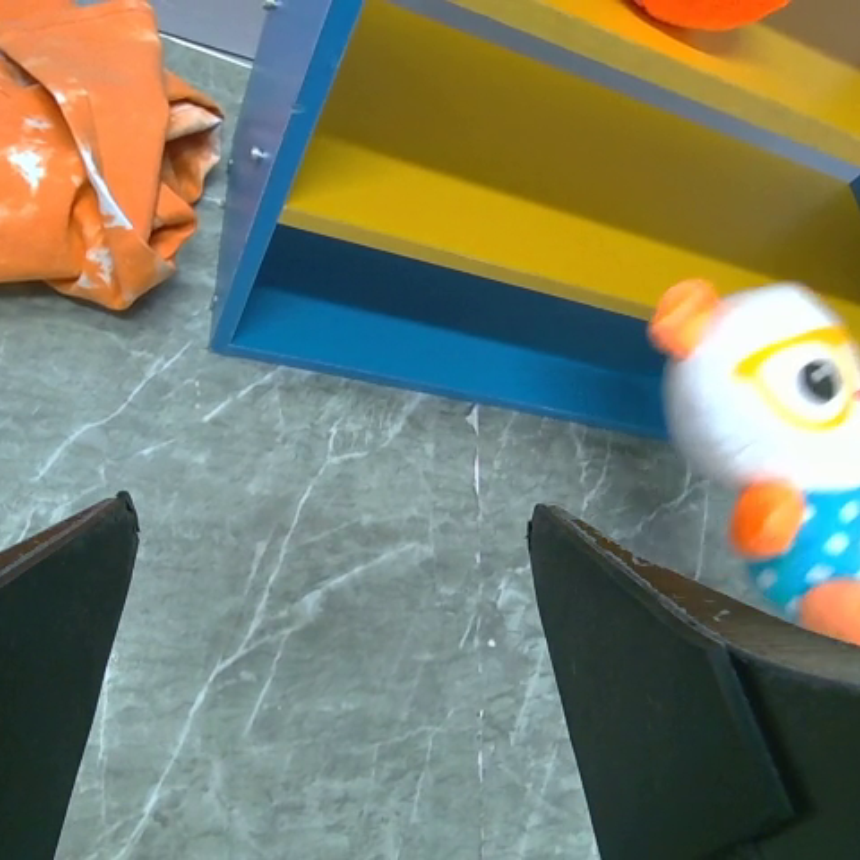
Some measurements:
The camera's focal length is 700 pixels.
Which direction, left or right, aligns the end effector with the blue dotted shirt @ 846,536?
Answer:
right
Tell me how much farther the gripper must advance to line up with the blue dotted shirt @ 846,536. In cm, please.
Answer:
roughly 8.8 cm
